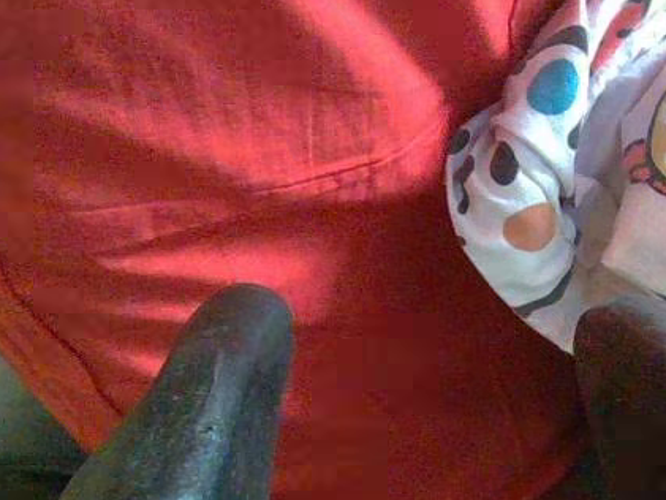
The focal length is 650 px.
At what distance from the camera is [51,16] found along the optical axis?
0.575 ft

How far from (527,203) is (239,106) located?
0.150m

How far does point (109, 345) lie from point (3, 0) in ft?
0.516

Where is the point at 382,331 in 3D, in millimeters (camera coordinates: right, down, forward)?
(29, 49, 377)

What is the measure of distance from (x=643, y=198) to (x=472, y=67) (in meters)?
0.103

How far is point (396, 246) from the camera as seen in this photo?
34.1 centimetres

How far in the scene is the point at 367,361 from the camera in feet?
1.259

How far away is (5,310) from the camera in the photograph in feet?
0.865

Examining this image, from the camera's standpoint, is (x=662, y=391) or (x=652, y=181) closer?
(x=662, y=391)

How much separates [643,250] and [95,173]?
0.784 feet

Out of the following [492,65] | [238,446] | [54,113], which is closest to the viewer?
[238,446]

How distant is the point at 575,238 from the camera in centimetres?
32.1

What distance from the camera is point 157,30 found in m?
0.189

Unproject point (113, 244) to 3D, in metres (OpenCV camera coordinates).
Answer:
(-0.081, -0.002, 0.243)

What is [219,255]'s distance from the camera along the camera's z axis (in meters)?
0.273

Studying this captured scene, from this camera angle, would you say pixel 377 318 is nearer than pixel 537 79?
No

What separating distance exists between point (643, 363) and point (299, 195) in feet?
0.657

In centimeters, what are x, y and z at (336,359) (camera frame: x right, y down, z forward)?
(0.2, 6.4, 36.7)

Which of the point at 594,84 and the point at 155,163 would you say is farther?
the point at 594,84

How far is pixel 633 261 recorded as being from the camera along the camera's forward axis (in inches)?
11.65

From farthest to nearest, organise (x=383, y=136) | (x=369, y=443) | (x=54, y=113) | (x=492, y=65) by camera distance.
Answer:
(x=369, y=443)
(x=492, y=65)
(x=383, y=136)
(x=54, y=113)

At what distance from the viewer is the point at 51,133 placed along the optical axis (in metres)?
0.201

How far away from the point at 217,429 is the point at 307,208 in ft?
0.710
